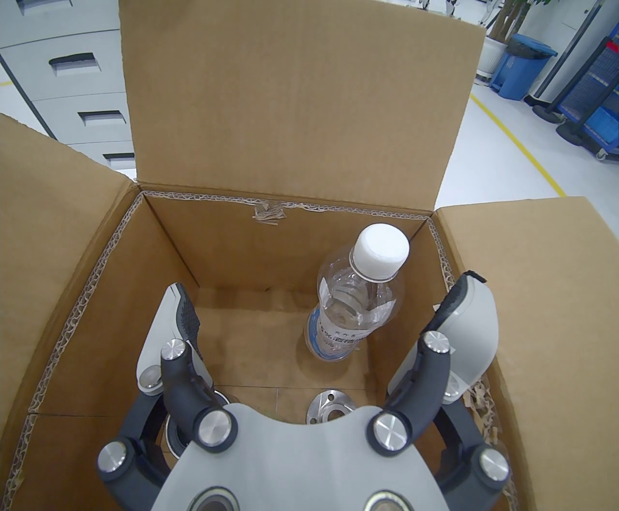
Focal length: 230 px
**Question:** How far does the camera sit from the spot at pixel column 463, row 192?
A) 69 cm
B) 298 cm
C) 143 cm
**Answer:** C) 143 cm

**Question:** What is the Euclidean distance between the spot at pixel column 95, row 144 and the spot at pixel column 490, row 27?
A) 373 cm
B) 250 cm
**Answer:** A) 373 cm

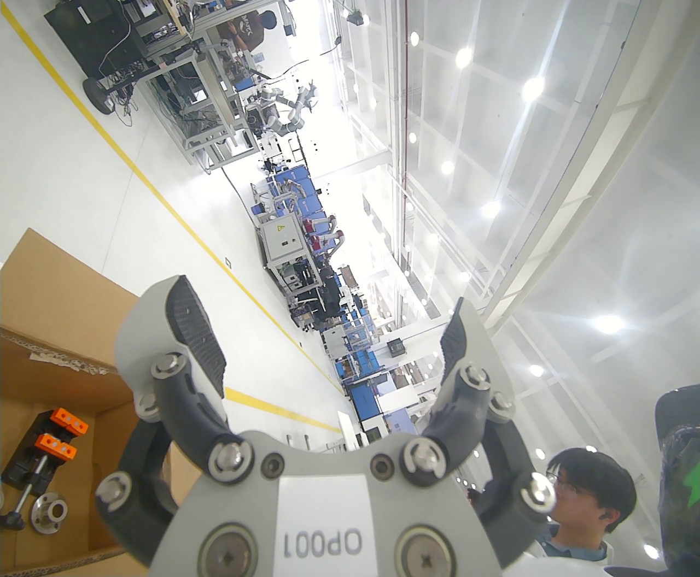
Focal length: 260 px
**Question:** How far does the camera sit from the box wall @ column 54, row 305?
A) 9 cm
B) 31 cm
C) 14 cm
D) 21 cm
**Answer:** B) 31 cm

**Question:** What is the Euclidean distance between the spot at pixel column 238, row 114 and the box wall @ column 54, row 305?
A) 203 cm
B) 378 cm
C) 703 cm
**Answer:** B) 378 cm

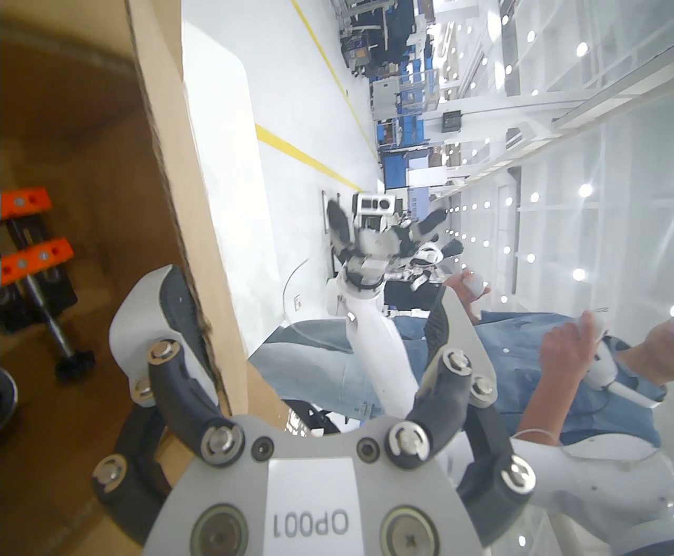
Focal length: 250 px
**Question:** How far does the camera sit from the spot at pixel column 256, row 261?
A) 55 cm
B) 104 cm
**Answer:** A) 55 cm

**Question:** What is the Euclidean distance between the spot at pixel column 457, row 176 and the spot at pixel column 595, row 278?
A) 224 cm
B) 460 cm
**Answer:** B) 460 cm

